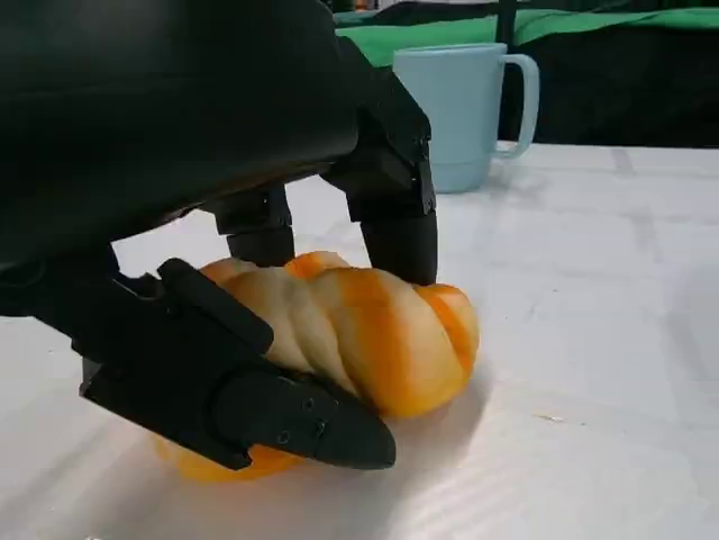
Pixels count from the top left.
Find the distance between the point at (x=552, y=135) and the camera. Answer in inches. Roughly is fine.
Answer: ~25 in.
Between the point at (x=633, y=38) and the point at (x=320, y=323), what's the distance? Answer in inches. Roughly is fine.
Answer: ~26 in.
What's the distance from my viewpoint to the point at (x=58, y=383)? Answer in inches. Roughly is fine.
Answer: ~7 in.
